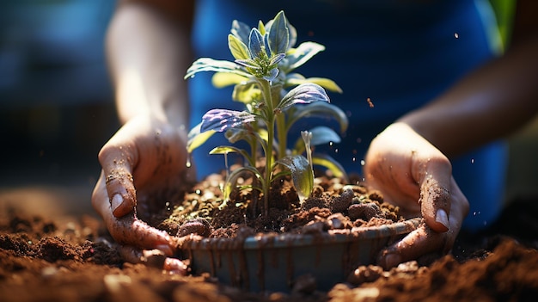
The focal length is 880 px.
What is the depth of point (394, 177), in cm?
83.2
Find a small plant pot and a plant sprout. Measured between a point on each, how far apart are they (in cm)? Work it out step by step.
Small plant pot: pixel (291, 256), depth ≈ 71.1 cm
Plant sprout: pixel (269, 107), depth ≈ 79.5 cm
Gap in the image plane ≈ 12.6 cm
Depth gap = 79.5 − 71.1 = 8.4 cm
Total distance = √(gap in the image plane² + depth gap²) = √(12.6² + 8.4²) = 15.1 cm
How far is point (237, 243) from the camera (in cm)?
71.1
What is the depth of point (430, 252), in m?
0.76
